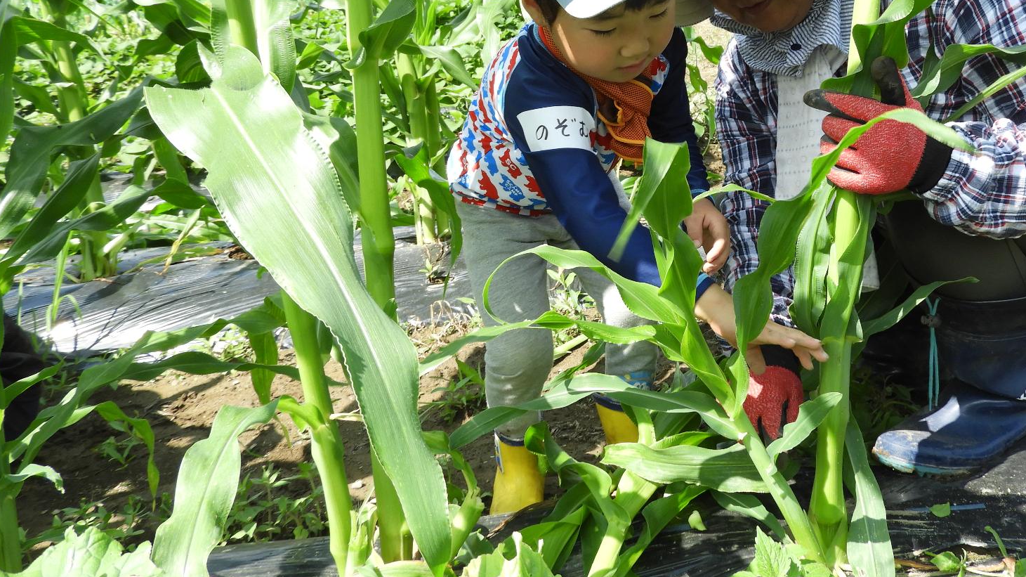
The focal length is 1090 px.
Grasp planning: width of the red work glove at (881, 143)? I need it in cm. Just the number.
13
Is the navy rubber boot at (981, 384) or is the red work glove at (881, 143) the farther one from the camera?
navy rubber boot
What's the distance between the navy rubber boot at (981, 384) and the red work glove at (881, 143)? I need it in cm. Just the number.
48
